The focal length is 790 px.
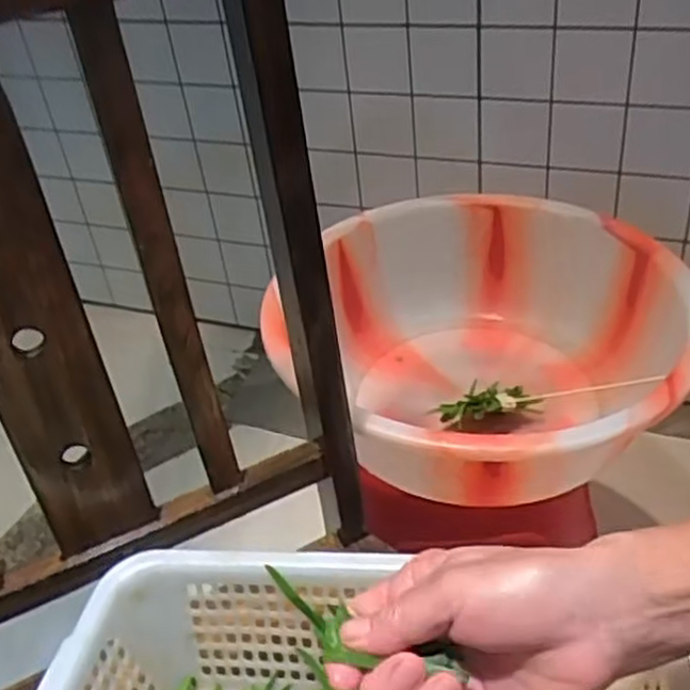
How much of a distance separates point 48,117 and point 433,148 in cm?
82.8

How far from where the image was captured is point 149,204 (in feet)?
1.468

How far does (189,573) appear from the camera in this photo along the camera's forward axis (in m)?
0.513

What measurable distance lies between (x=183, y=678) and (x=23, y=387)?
0.229 m

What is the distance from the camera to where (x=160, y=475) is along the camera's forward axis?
4.375 ft

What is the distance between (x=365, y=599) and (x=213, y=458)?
21.5cm

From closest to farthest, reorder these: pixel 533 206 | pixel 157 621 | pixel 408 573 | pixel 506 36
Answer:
pixel 408 573 → pixel 157 621 → pixel 533 206 → pixel 506 36

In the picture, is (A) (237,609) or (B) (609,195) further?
(B) (609,195)

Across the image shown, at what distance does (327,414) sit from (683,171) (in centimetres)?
75.9

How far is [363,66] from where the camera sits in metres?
1.127

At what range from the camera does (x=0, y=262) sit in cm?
42.9

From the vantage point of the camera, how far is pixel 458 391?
838mm

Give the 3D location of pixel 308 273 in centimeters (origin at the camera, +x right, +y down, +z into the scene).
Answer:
(-2.4, -4.8, 52.0)

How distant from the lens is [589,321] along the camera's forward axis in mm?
860

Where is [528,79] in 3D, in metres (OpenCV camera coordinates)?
(0.257, -0.372, 1.081)

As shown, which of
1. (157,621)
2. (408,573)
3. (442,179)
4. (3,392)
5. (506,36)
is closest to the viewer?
(408,573)

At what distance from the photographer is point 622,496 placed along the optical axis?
1114mm

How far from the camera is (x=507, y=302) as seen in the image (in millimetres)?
922

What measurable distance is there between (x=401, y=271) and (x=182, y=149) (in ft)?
1.997

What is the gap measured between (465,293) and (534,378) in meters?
0.135

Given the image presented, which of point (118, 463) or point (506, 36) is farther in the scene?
point (506, 36)

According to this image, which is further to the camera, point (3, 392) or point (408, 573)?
point (3, 392)

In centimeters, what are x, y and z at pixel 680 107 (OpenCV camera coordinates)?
(45.3, -32.1, 103.9)
